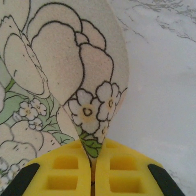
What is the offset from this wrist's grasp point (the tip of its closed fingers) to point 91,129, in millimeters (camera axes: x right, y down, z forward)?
(0, -15, -23)

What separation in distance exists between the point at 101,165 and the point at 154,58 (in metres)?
0.075

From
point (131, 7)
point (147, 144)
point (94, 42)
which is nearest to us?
point (94, 42)

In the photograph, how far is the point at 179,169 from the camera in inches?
4.89

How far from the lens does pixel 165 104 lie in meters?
0.112

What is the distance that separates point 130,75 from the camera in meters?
0.106

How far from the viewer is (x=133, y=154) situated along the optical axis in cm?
7.3

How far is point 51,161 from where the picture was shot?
0.065m

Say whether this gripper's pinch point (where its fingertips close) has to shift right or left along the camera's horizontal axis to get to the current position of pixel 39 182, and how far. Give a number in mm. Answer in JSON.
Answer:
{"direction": "left", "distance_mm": 17}

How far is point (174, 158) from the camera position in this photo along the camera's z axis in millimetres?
122

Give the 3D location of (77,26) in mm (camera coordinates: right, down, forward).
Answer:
(-8, -29, 65)

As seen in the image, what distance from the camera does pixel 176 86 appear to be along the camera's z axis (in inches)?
4.31

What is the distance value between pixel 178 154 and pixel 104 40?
104 mm

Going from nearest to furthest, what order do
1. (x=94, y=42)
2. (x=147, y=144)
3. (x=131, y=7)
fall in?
1. (x=94, y=42)
2. (x=131, y=7)
3. (x=147, y=144)

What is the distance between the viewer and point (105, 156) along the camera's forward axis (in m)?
0.069

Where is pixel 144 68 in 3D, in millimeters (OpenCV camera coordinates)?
(30, -19, 105)

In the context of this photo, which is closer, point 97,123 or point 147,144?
point 97,123

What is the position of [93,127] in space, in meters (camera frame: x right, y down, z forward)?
(-0.002, 0.013, 0.072)

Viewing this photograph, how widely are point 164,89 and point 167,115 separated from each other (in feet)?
0.061

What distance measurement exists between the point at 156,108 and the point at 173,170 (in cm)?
5.3

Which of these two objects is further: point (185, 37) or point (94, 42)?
point (185, 37)

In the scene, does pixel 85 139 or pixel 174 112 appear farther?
pixel 174 112

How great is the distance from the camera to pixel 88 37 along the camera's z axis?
2.59 inches

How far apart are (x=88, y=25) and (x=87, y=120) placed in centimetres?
4.0

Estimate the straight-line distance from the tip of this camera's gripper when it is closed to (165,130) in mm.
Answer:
56

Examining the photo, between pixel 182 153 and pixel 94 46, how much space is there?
0.346 ft

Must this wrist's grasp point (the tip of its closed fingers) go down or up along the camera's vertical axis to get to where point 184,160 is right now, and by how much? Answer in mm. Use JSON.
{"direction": "down", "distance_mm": 18}
